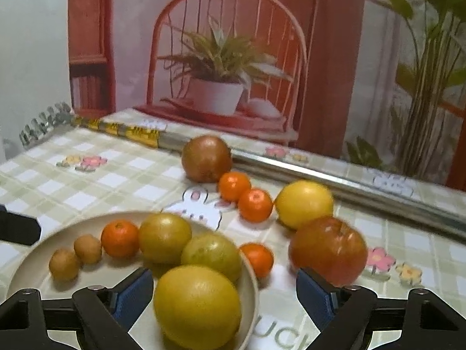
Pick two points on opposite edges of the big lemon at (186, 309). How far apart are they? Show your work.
True span ≈ 5.6 cm
Opposite edges: (153, 309), (241, 309)
Span in pixels = 241 - 153 = 88 px
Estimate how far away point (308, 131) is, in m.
0.729
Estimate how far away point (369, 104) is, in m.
0.638
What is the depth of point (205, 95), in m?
0.772
